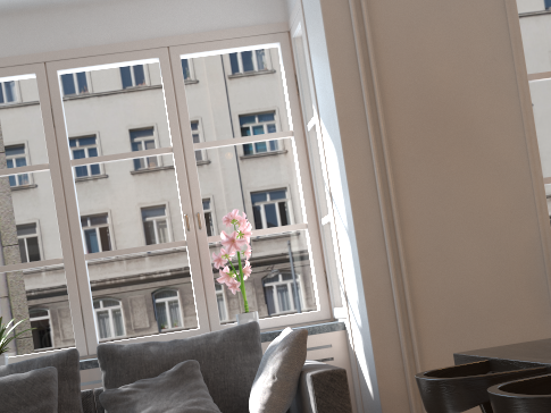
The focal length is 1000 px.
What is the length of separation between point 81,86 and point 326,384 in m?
58.7

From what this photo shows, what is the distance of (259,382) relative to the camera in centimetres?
438

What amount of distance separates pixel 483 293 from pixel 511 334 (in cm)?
24

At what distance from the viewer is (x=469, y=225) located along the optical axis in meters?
4.82

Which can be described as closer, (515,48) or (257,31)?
(515,48)

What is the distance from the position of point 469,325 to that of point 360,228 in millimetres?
695

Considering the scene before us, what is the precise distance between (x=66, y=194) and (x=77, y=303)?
1.99ft

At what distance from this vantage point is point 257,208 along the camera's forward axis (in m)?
59.1

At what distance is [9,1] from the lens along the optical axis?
553 centimetres

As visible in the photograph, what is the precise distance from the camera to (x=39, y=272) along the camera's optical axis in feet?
197

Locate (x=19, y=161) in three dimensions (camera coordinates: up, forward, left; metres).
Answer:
(2.69, 60.92, 15.46)

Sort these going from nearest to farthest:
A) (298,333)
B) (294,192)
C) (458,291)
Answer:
1. (298,333)
2. (458,291)
3. (294,192)

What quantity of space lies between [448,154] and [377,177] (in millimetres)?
370

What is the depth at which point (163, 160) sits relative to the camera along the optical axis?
60.2m

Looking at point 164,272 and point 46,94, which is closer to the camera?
point 46,94

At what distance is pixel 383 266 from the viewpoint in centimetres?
475

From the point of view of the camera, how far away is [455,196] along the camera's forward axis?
483 centimetres

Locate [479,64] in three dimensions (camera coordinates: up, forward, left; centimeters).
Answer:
(68, 492, -98)

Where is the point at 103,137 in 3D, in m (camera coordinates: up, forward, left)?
(4.09, 60.65, 10.29)

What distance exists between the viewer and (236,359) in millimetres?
4900

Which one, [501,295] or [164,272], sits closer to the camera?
[501,295]

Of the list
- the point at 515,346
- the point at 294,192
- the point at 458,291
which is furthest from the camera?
the point at 294,192

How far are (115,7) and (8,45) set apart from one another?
63cm
